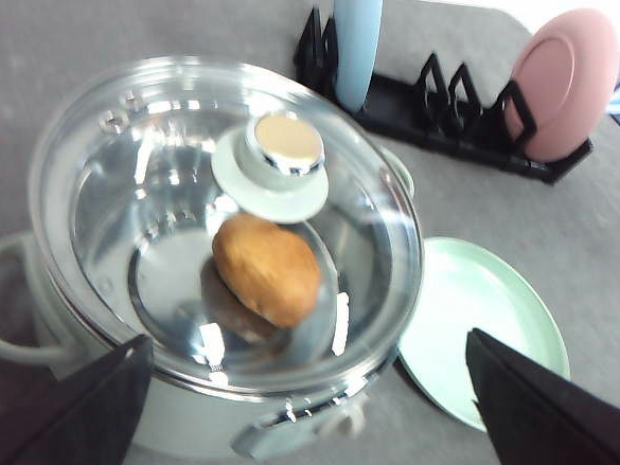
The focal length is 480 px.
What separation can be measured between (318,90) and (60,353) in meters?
0.433

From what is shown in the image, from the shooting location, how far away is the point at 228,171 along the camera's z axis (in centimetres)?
26.8

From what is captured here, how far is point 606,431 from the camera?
0.078 meters

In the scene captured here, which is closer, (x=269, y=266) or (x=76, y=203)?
(x=76, y=203)

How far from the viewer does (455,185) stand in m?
0.637

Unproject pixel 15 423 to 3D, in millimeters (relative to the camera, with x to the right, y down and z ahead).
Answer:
(-50, 32, 83)

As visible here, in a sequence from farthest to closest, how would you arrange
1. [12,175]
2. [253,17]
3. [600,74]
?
1. [253,17]
2. [600,74]
3. [12,175]

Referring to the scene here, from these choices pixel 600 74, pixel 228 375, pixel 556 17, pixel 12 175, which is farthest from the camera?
pixel 556 17

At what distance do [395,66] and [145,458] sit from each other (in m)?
0.645

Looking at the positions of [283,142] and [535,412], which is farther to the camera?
[283,142]

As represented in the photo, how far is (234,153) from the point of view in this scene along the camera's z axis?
274mm

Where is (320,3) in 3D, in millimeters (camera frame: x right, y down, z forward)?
(18, -378, 793)

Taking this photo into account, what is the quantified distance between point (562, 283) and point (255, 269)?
17.47 inches

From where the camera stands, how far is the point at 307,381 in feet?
0.838

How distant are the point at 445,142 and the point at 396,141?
0.067m

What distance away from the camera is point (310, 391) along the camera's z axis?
253mm

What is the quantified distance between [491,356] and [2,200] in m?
0.417

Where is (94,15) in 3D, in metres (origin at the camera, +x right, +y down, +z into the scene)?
(-0.255, -0.258, 0.575)

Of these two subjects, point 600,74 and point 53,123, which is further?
point 600,74

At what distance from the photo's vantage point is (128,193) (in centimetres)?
34.2

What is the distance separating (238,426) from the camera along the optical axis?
260 millimetres

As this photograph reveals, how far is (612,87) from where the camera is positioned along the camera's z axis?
0.566 m

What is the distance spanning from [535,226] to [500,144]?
0.434ft
